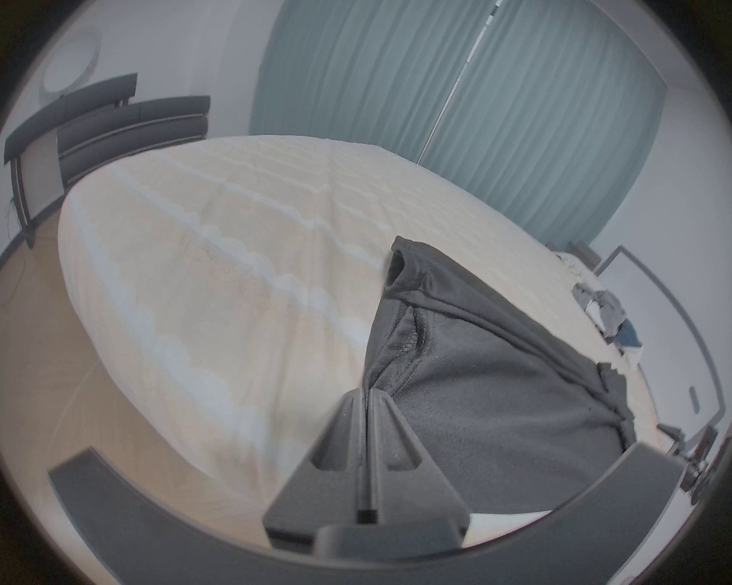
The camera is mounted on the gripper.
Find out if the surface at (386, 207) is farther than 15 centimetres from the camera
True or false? True
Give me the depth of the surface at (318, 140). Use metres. 0.584 metres
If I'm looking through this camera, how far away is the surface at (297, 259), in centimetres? 14.2 centimetres
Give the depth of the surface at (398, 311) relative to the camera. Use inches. 5.4 inches
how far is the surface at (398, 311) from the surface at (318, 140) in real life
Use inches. 29.1 inches
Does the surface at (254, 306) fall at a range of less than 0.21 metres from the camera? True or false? True
